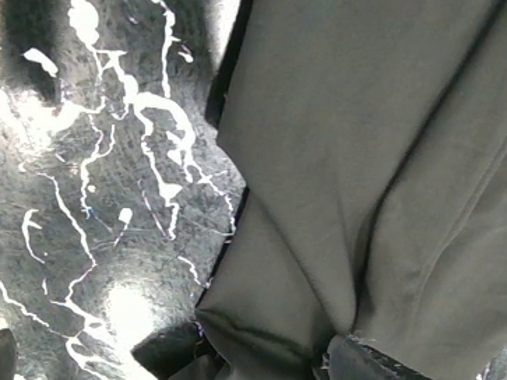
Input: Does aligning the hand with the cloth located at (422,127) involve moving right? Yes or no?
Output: yes
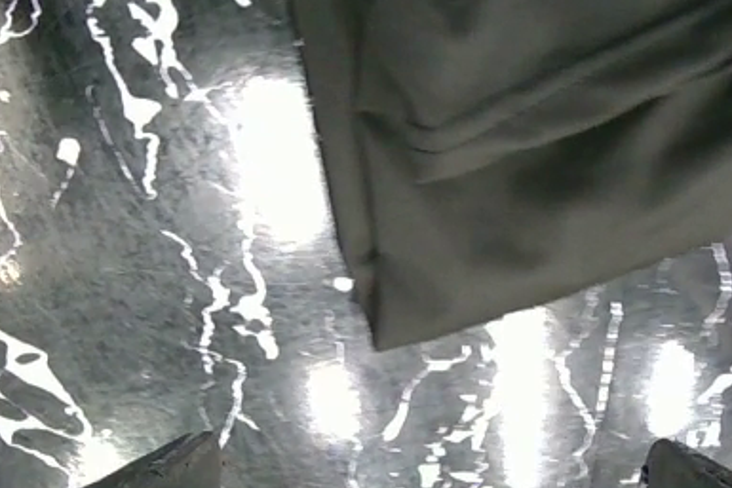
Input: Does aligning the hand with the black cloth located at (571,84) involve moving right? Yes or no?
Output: yes
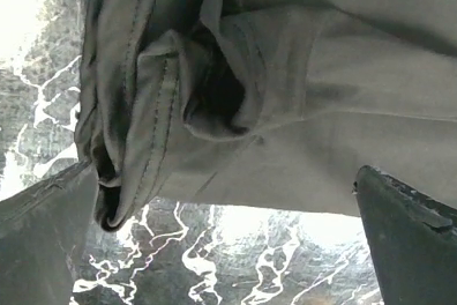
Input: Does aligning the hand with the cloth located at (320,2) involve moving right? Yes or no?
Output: yes
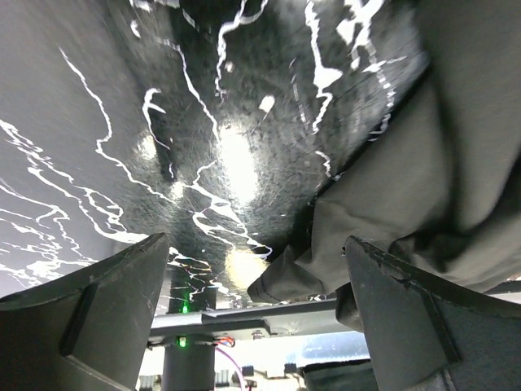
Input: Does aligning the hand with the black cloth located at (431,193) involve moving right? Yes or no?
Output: yes
